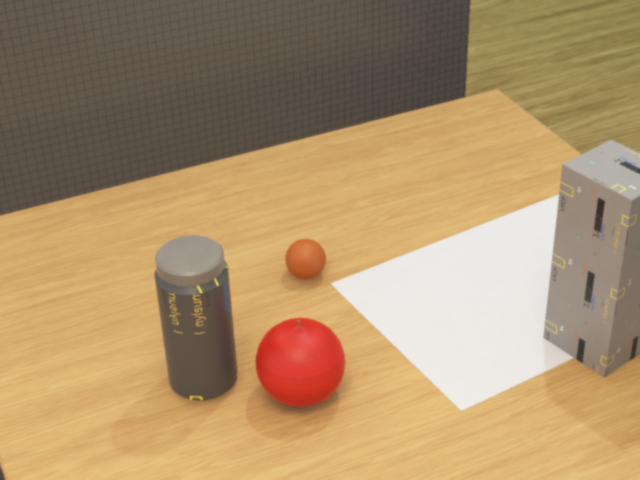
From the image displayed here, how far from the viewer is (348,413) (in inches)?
40.85

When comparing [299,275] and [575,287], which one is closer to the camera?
[575,287]

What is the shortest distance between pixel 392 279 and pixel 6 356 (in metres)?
0.398

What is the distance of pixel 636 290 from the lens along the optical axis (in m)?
1.028

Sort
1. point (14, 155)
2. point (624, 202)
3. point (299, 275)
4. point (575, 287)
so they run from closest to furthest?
point (624, 202)
point (575, 287)
point (299, 275)
point (14, 155)

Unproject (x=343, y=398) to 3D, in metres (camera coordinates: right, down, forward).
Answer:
(0.022, 0.146, 1.054)

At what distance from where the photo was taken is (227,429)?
1.025 m

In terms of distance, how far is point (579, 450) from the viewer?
992 mm

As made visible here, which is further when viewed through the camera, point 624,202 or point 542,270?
point 542,270

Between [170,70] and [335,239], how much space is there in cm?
33.7

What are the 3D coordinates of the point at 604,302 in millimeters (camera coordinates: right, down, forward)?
(255, 56, 1025)

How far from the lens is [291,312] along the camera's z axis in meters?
1.159

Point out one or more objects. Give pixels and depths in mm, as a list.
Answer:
- ball (305,259): 1176 mm

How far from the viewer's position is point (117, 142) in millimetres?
1449

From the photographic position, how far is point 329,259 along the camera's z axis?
1.232 m

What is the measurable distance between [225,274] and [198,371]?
97 mm

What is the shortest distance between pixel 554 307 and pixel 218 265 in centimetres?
32.8

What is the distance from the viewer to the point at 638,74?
3.317m
